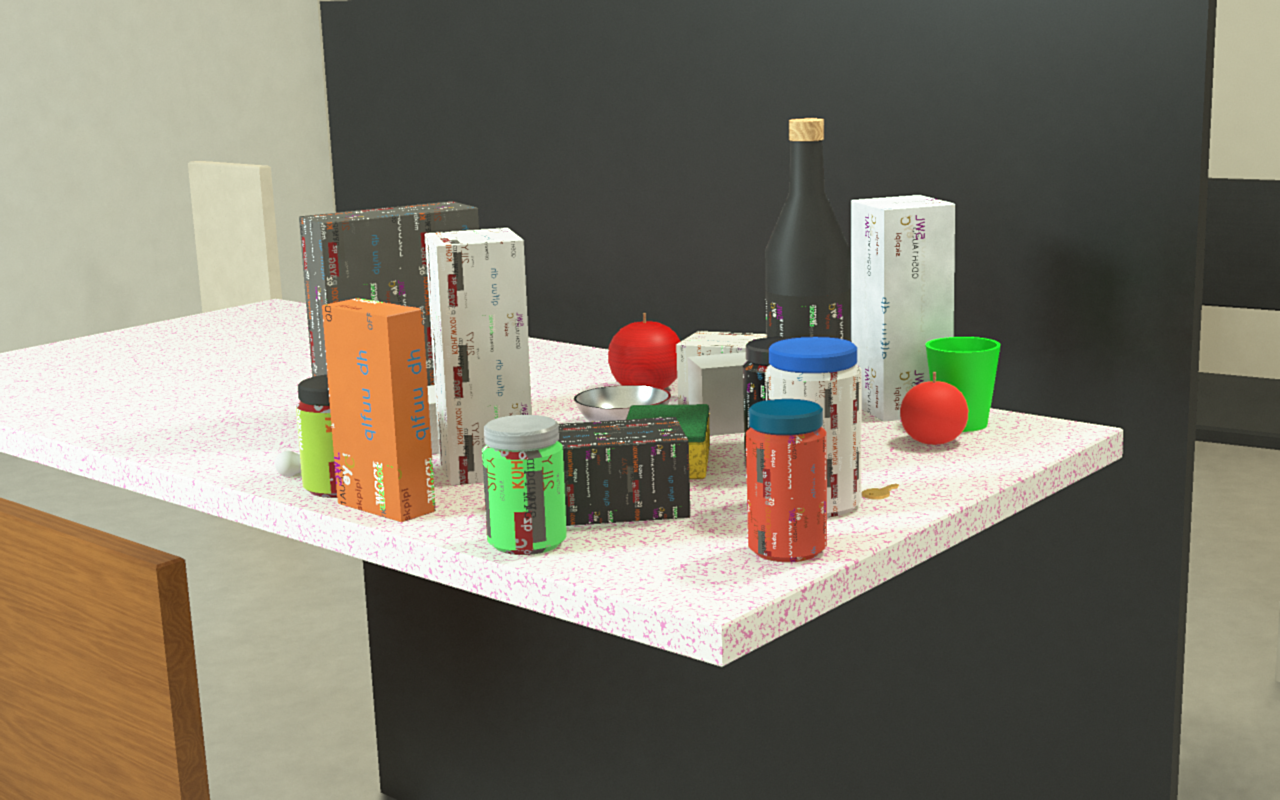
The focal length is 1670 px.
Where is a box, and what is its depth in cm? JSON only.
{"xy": [476, 341], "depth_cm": 144.7}
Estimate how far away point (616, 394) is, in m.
1.68
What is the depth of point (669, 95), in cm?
202.3
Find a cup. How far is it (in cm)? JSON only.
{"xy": [967, 372], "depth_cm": 156.7}
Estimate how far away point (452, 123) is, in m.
2.28
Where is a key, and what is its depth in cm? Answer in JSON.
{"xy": [879, 492], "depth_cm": 140.3}
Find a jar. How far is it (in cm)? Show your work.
Location: (786, 480)
Opposite edges: (786, 399), (786, 561)
Size in pixels = 561 - 399 = 162 px
Actual size: about 12.0 cm
Depth = focal length * actual size / size in pixels = 1670 * 12.0 / 162 = 123.7 cm
